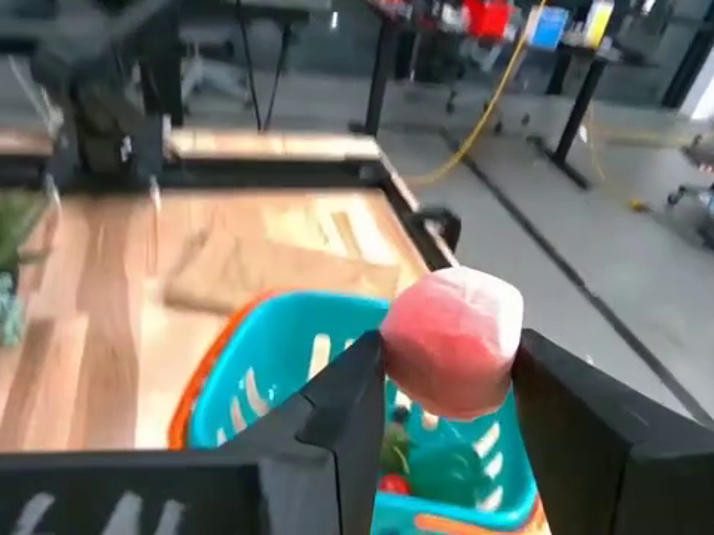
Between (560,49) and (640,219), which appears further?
(640,219)

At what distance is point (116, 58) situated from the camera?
56.8 centimetres

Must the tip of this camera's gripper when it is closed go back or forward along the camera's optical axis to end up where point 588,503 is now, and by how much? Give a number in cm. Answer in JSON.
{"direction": "back", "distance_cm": 4.0}

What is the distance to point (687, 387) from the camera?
1632 mm

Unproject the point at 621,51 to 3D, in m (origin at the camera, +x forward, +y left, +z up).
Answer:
(2.414, -1.404, 1.154)

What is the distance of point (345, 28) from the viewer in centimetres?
347.9

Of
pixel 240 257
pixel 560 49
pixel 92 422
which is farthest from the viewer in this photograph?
pixel 560 49

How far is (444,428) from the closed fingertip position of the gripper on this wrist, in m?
0.33

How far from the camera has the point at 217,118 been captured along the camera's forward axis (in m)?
2.89

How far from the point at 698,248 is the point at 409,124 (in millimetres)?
1946

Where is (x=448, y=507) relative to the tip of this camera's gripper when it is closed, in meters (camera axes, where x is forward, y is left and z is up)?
(0.150, -0.027, -0.112)

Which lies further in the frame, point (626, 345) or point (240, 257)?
point (626, 345)

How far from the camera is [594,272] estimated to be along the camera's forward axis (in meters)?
2.15

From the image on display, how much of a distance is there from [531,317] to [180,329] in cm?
163.2

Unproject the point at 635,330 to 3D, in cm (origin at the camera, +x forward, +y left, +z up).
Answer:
(185.2, -113.8, -25.9)

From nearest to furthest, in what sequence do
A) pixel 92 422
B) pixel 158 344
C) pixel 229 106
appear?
pixel 92 422 < pixel 158 344 < pixel 229 106

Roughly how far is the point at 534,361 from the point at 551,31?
8.697 feet

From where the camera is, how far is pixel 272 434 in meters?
0.06

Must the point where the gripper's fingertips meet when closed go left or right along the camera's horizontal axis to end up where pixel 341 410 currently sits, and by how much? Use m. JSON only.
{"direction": "left", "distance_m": 0.025}

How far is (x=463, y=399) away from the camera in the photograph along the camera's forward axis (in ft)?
0.32

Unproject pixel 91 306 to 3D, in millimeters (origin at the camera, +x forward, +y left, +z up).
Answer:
(475, 244, -37)

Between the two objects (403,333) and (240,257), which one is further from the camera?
(240,257)

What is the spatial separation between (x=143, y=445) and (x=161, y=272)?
0.20 metres

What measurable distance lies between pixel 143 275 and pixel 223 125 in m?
2.50

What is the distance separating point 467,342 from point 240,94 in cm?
338.5

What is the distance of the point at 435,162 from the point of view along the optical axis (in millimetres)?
2864

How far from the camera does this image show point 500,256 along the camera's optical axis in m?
2.17
